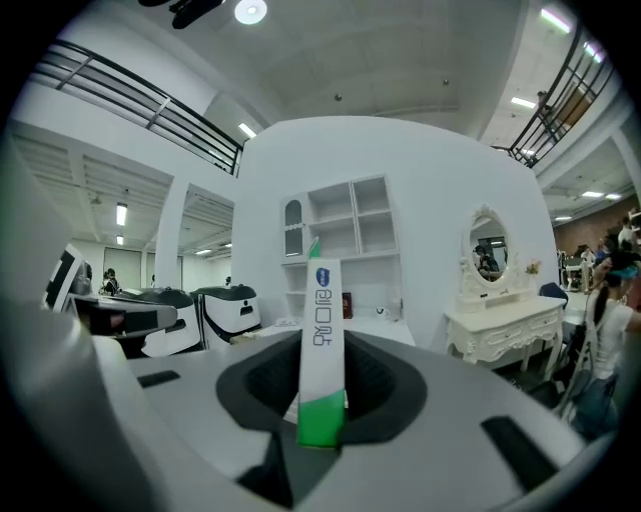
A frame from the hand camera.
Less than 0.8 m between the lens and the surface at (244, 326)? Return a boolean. false
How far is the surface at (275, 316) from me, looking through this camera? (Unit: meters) 1.58
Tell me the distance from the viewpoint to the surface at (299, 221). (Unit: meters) 1.26
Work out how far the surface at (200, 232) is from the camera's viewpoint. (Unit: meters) 3.48
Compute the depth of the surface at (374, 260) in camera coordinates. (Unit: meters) 1.25
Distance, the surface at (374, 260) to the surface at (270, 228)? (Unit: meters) 1.20
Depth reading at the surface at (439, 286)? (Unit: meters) 1.04
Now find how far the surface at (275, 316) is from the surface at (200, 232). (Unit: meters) 3.76
